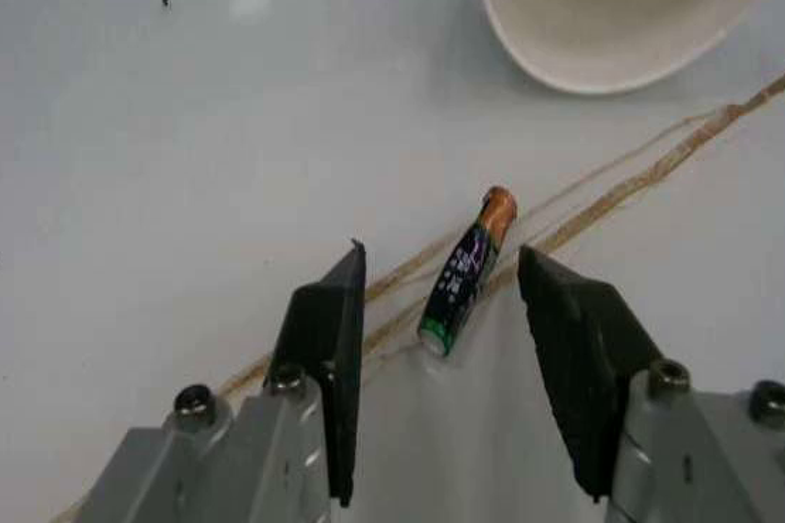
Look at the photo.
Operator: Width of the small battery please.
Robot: Probably around 1.3 cm.
